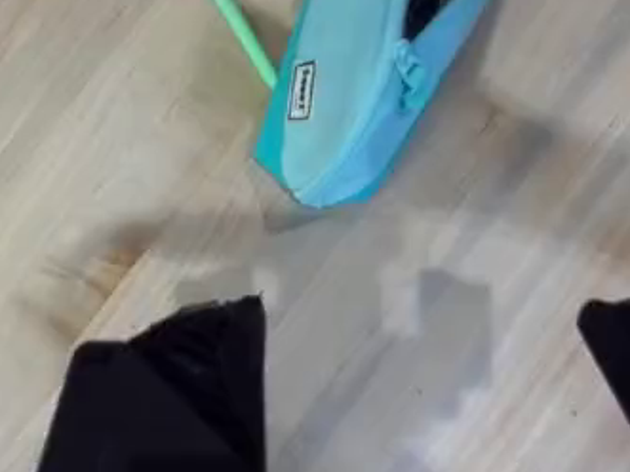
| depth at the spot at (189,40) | 42.9 centimeters |
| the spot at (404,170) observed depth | 43.8 centimeters |
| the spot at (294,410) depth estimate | 41.9 centimeters |
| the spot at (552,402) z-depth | 43.6 centimeters |
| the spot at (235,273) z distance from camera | 42.1 centimeters |
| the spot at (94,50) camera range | 42.2 centimeters |
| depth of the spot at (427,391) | 42.9 centimeters |
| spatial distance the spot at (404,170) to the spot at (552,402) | 17.0 centimeters |
